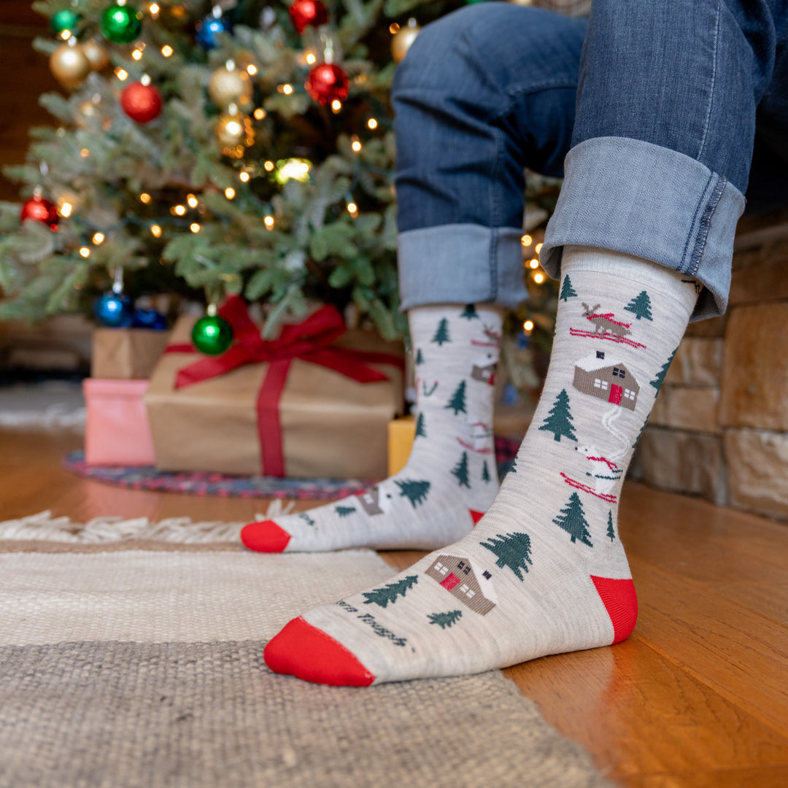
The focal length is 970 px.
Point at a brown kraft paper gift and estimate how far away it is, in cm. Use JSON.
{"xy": [306, 414], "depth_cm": 123.8}
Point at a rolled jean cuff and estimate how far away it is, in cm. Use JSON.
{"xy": [649, 213], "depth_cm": 73.3}
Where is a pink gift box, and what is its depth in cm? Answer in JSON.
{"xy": [117, 423], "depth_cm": 134.0}
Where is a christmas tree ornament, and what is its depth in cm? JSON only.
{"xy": [69, 65], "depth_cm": 135.7}
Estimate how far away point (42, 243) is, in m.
1.319
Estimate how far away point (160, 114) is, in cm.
129.7
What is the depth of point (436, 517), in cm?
91.7
